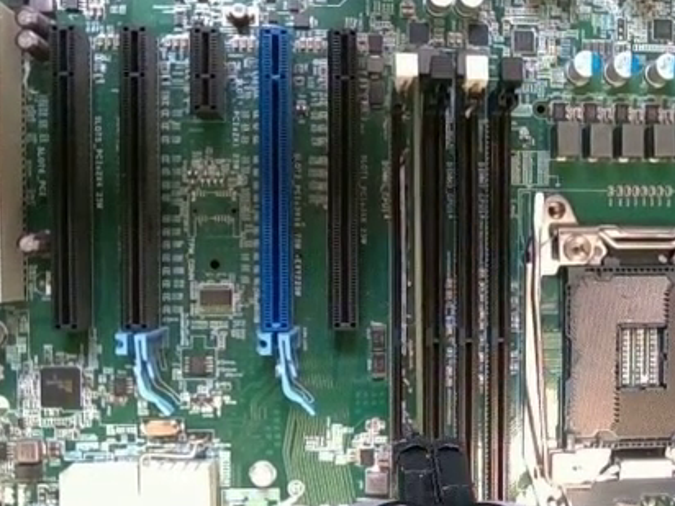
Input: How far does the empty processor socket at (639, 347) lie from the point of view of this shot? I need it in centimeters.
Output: ~20.1 cm
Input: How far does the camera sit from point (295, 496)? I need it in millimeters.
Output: ~201 mm
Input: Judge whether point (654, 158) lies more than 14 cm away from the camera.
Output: yes
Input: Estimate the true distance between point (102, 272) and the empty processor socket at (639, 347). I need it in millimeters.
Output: ~171 mm
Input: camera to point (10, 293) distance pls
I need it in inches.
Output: ~7.6 in
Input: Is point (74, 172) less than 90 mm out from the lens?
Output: no
